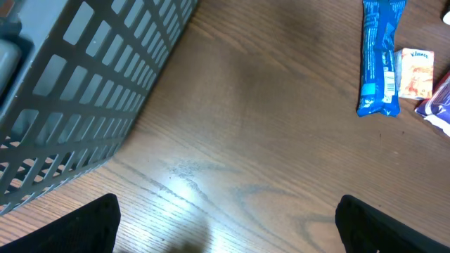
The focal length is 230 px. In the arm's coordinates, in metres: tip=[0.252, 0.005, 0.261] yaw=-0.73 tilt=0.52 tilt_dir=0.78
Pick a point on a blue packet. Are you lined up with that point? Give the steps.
Blue packet: pixel (383, 10)
Where the gripper would land: (219, 159)
Error right in the image ≈ 0.257 m
Error up in the image ≈ 0.236 m
Image right, in the arm's axes = (cos(yaw), sin(yaw)) = (cos(-0.73), sin(-0.73)) = (0.745, -0.667)
Image up, in the arm's axes = (-sin(yaw), cos(yaw)) = (0.667, 0.745)
Move = error right × image right + error up × image up = 0.257 × (0.745, -0.667) + 0.236 × (0.667, 0.745) = (0.349, 0.004) m
Target = tip + move = (0.252, 0.005) + (0.349, 0.004) = (0.601, 0.009) m
Distance to move = √(0.349² + 0.004²) = 0.349 m
Lined up (within 0.02 m)? 0.349 ≥ 0.02, so no
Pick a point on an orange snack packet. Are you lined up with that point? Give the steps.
Orange snack packet: pixel (415, 60)
Where the gripper would land: (219, 159)
Error right in the image ≈ 0.303 m
Error up in the image ≈ 0.155 m
Image right, in the arm's axes = (cos(yaw), sin(yaw)) = (cos(-0.73), sin(-0.73)) = (0.745, -0.667)
Image up, in the arm's axes = (-sin(yaw), cos(yaw)) = (0.667, 0.745)
Move = error right × image right + error up × image up = 0.303 × (0.745, -0.667) + 0.155 × (0.667, 0.745) = (0.329, -0.087) m
Target = tip + move = (0.252, 0.005) + (0.329, -0.087) = (0.581, -0.082) m
Distance to move = √(0.329² + (-0.087)²) = 0.340 m
Lined up (within 0.02 m)? 0.340 ≥ 0.02, so no
